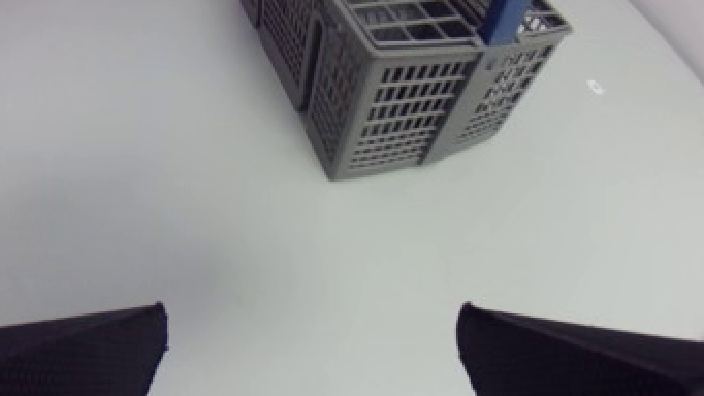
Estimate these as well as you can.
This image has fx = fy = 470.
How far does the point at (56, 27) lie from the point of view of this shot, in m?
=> Around 0.335 m.
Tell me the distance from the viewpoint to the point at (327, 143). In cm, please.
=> Around 29.7 cm.
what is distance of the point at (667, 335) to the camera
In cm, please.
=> Around 30.1 cm.
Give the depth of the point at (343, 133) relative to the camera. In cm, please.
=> Around 26.6 cm.
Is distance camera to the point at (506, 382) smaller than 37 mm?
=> No.
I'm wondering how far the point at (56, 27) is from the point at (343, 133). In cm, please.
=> Around 28.7 cm.
